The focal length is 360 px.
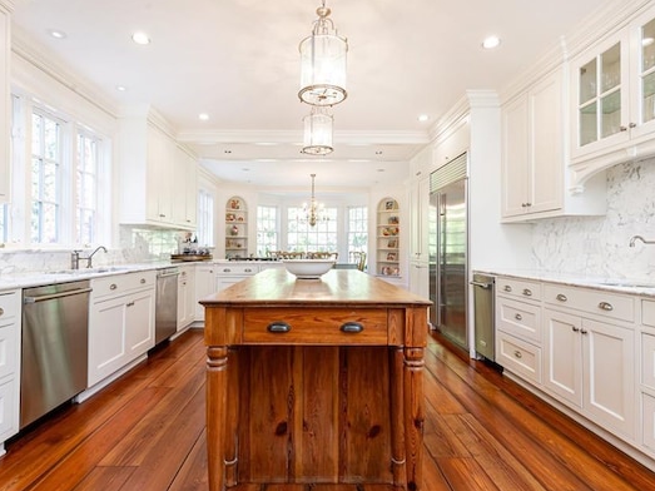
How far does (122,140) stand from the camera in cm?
394

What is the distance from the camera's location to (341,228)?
9.75m

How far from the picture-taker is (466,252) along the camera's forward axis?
12.6 ft

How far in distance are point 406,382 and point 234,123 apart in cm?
393

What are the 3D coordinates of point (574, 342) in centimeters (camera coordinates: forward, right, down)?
(241, 159, 62)

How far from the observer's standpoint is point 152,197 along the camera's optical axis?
13.5 ft

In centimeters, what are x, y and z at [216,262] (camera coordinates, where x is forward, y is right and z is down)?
(524, -164, 24)

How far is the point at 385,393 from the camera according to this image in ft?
5.86

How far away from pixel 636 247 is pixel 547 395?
1.21m

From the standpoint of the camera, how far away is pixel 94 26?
2.48 meters

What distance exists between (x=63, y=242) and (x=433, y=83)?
12.3ft

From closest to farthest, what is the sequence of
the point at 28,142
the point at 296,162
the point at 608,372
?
the point at 608,372
the point at 28,142
the point at 296,162

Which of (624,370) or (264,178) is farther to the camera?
(264,178)

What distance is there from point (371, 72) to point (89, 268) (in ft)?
10.2

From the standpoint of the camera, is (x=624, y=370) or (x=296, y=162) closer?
(x=624, y=370)

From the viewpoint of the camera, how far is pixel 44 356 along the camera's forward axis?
2172 millimetres

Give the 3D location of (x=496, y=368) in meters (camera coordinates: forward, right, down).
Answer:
(3.46, 1.57, 1.15)

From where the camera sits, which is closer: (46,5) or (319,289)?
(319,289)

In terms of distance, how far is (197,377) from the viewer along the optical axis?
10.2 feet

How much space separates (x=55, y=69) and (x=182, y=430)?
300 centimetres

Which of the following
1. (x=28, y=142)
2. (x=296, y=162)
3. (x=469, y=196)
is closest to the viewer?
(x=28, y=142)

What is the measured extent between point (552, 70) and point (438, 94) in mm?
1019

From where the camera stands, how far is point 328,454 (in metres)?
1.79
